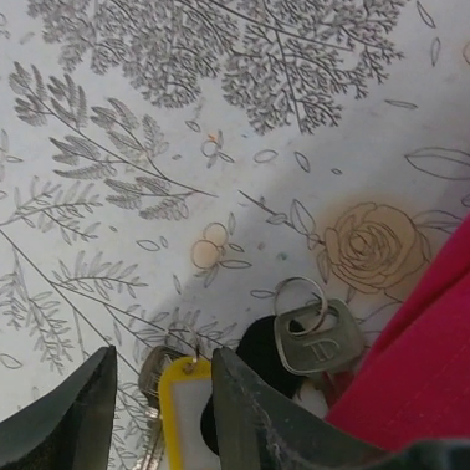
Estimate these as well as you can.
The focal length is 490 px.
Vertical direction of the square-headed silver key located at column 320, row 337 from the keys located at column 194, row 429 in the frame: up
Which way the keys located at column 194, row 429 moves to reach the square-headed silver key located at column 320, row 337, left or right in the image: right.
